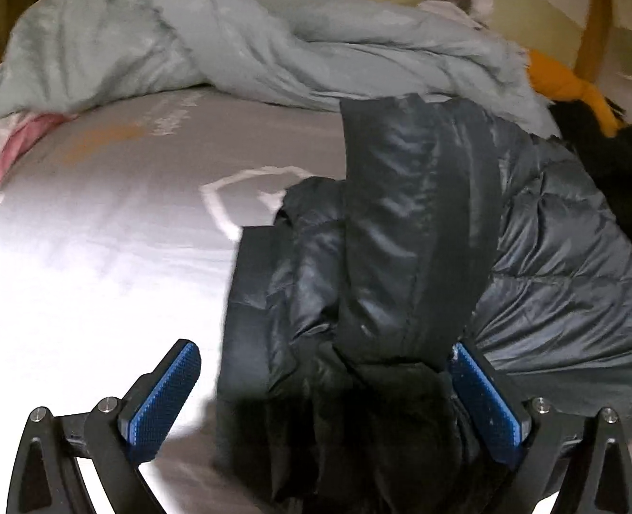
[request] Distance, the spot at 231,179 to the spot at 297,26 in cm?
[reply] 42.0
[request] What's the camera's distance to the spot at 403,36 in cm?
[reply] 44.6
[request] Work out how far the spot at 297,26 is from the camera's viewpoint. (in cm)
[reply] 46.1
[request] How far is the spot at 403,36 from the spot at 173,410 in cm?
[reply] 65.4
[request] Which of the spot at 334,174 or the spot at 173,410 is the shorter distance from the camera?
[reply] spot at 173,410
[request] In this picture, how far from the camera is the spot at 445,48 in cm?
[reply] 45.2
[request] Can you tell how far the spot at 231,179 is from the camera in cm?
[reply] 30.0
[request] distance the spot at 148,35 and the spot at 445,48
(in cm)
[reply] 59.6
